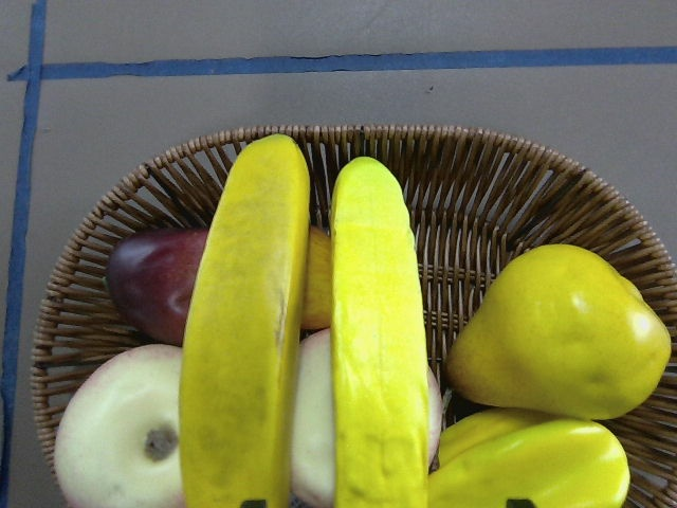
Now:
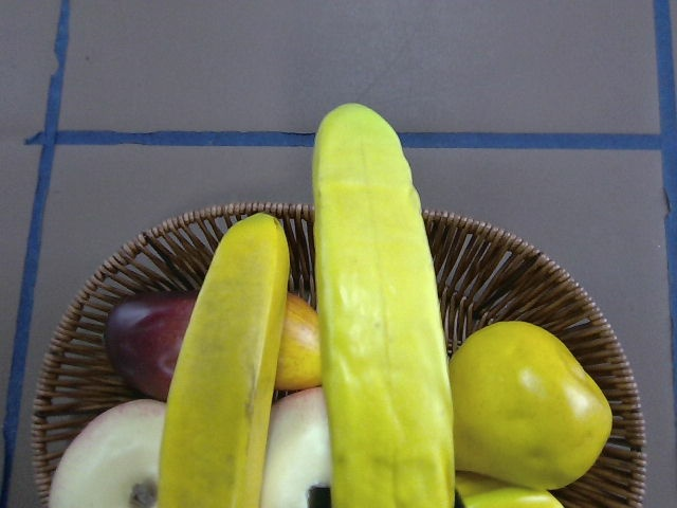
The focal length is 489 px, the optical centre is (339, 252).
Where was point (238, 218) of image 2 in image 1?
[249, 143]
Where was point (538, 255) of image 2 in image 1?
[584, 172]
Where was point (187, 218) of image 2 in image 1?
[193, 145]
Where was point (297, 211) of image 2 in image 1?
[315, 133]
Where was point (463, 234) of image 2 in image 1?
[500, 153]
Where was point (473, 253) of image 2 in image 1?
[509, 174]
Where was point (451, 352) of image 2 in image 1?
[484, 286]
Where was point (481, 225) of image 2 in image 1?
[520, 142]
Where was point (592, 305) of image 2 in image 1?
[644, 223]
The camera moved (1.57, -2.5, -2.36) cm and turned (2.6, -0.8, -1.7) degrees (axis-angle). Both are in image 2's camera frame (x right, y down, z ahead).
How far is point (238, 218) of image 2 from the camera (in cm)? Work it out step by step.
In image 1: (249, 143)
Lens distortion: small
With the camera's turn undone = (249, 143) rotated by (-2.6, 0.8, 1.7) degrees = (260, 164)
Shift in y = 164 − 218 = -54 px
Pixels from centre = 164 − 252 = -88 px
Depth = (focal length × move down − pixels from centre × move ahead) / shift = (489 × (-2.5) − (-88) × (-2.36)) / (-54) = (-1222.5 − 207.68) / (-54) = -1430.18 / (-54) = 26.5 cm
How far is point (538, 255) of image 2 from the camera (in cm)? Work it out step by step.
In image 1: (584, 172)
Lens distortion: small
With the camera's turn undone = (584, 172) rotated by (-2.6, 0.8, 1.7) degrees = (593, 202)
Shift in x = 593 − 538 = 55 px
Pixels from centre = 593 − 339 = 254 px
Depth = (focal length × move right − pixels from centre × move ahead) / shift = (489 × 1.57 − 254 × (-2.36)) / 55 = (767.73 − (-599.44)) / 55 = 1367.17 / 55 = 24.9 cm
